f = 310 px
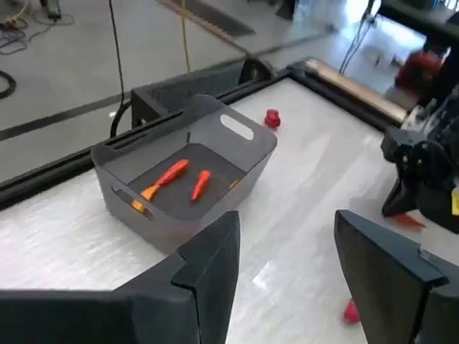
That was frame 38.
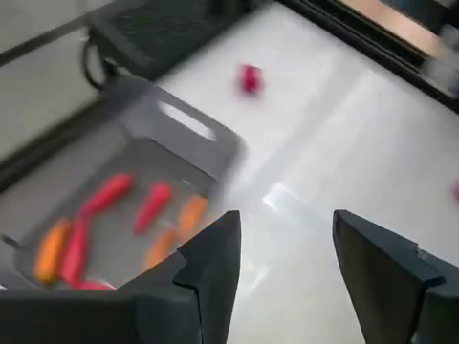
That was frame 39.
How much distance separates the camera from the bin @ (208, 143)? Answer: About 30.5 cm
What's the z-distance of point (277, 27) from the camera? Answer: About 48.6 cm
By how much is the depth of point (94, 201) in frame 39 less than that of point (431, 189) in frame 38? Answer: 5.2 cm
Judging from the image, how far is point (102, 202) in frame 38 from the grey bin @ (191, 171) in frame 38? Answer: About 12.1 cm
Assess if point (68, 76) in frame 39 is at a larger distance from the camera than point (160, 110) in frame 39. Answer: Yes
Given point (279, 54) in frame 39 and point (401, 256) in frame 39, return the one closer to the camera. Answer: Point (401, 256) in frame 39
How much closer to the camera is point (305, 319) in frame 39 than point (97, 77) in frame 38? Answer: 190.3 cm
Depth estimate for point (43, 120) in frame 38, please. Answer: About 177.5 cm
